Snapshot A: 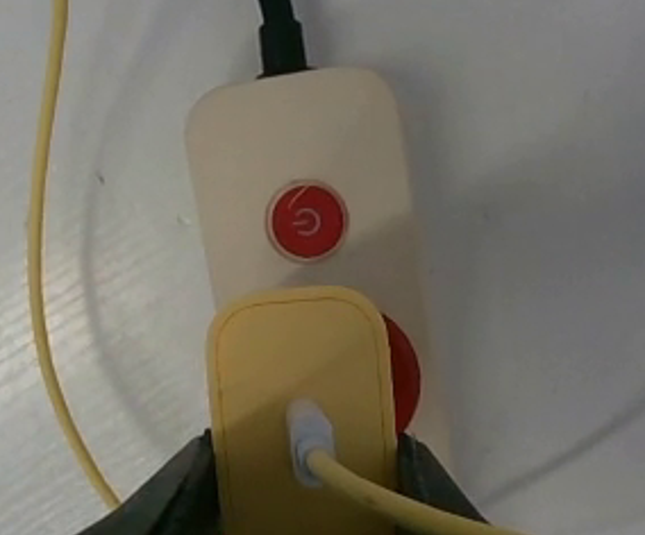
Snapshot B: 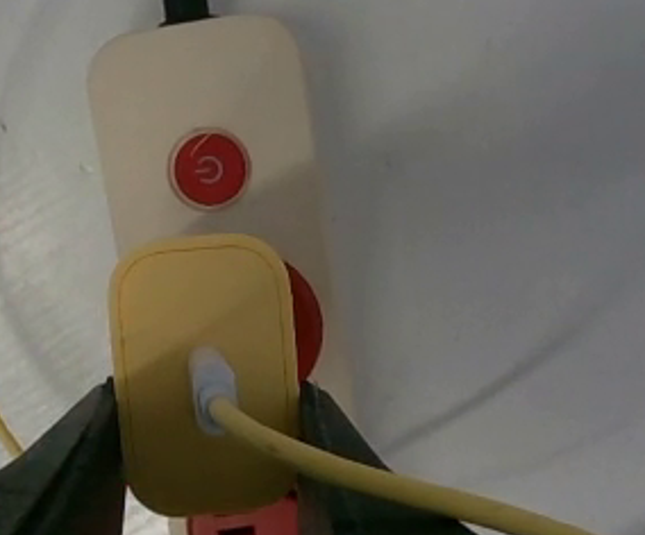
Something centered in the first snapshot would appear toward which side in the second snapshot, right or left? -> left
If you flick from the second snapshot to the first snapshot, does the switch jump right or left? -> right
